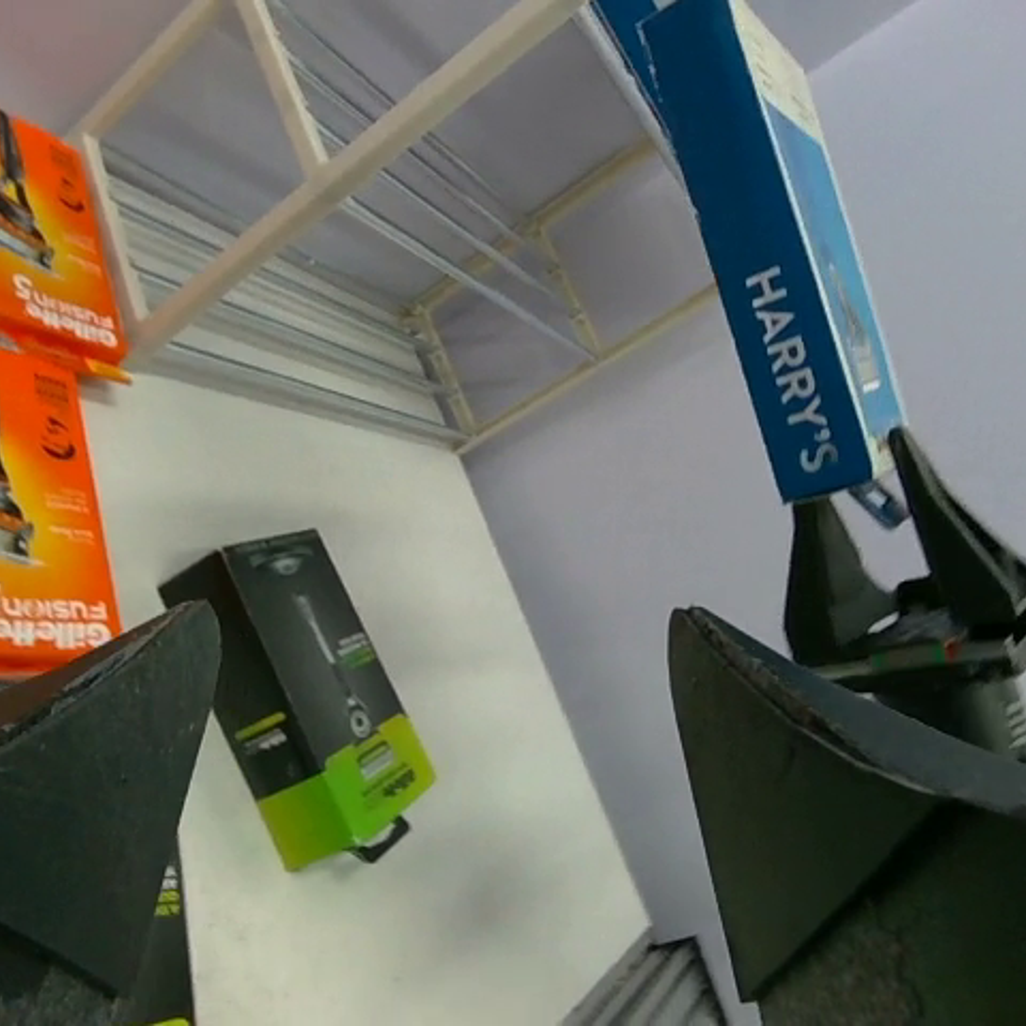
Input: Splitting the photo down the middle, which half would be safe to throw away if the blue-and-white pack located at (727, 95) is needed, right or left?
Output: left
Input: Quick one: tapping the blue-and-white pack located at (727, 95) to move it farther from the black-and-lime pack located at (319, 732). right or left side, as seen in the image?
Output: left
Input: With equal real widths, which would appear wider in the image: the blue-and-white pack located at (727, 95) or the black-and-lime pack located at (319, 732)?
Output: the blue-and-white pack
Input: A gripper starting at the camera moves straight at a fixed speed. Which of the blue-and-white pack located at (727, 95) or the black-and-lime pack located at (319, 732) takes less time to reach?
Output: the blue-and-white pack
